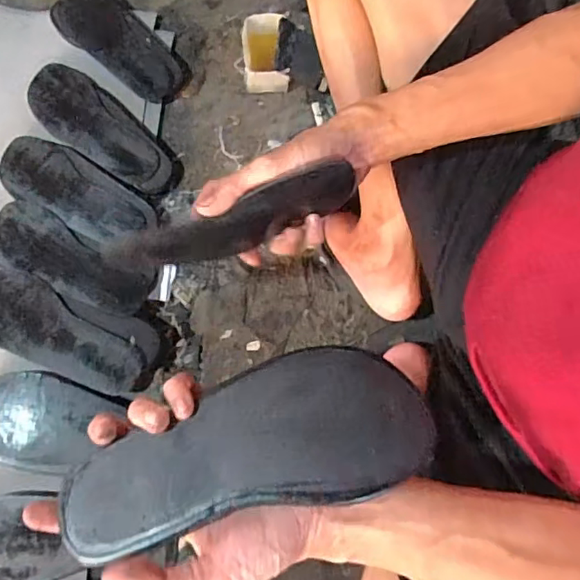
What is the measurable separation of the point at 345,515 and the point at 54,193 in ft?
1.831

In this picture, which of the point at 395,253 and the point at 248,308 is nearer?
the point at 395,253

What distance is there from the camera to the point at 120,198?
2.322ft

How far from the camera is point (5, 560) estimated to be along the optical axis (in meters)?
0.605

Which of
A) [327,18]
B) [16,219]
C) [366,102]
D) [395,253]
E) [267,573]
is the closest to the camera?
[267,573]

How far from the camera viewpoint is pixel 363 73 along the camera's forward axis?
51.1cm

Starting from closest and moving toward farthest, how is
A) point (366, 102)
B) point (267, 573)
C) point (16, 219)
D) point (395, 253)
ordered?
point (267, 573)
point (366, 102)
point (395, 253)
point (16, 219)

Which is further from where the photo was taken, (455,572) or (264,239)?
(264,239)

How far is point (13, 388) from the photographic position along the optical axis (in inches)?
24.77

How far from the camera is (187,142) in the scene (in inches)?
29.70

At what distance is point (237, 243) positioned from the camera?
49.4 centimetres

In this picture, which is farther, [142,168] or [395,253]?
[142,168]

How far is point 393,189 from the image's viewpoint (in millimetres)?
567

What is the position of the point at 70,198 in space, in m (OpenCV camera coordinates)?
(-0.299, -0.126, 0.699)

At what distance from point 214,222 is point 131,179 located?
323 millimetres

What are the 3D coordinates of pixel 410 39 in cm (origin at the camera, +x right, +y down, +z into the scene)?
(11.0, -23.2, 48.8)

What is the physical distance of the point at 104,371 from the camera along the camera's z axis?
64.2cm

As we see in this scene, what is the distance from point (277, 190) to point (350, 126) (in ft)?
0.263

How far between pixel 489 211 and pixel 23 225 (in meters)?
0.567

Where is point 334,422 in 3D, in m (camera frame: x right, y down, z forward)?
(0.026, 0.080, 0.357)

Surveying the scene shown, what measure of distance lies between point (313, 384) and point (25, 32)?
73.7 cm

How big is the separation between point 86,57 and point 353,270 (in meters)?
0.501

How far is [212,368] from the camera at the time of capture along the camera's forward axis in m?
0.693
